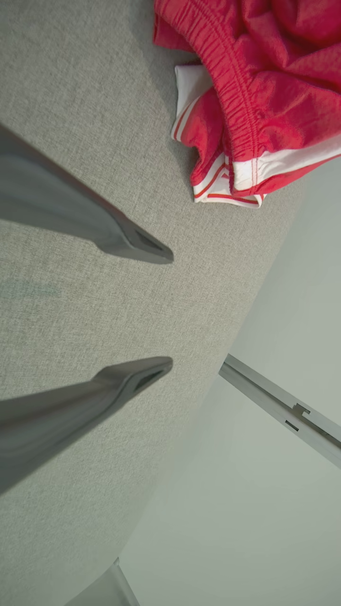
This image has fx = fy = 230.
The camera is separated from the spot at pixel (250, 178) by 17.3 centimeters.
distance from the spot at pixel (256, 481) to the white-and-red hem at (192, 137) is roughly 77.9 centimeters
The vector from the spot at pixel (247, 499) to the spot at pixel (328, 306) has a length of 56.5 centimeters.
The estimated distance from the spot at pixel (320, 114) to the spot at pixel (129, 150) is 12.5 centimeters.
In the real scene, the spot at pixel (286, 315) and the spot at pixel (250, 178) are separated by 53.0 centimeters, point to point.
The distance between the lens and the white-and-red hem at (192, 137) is 16.1 centimeters.
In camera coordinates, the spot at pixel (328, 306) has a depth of 56.8 centimeters.
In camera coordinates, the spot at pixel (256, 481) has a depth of 61.0 centimeters.
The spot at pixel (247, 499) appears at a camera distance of 61.6 centimeters.
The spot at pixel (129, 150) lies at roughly 16.3 centimeters from the camera.
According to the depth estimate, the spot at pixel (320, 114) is 13.4 centimeters from the camera.
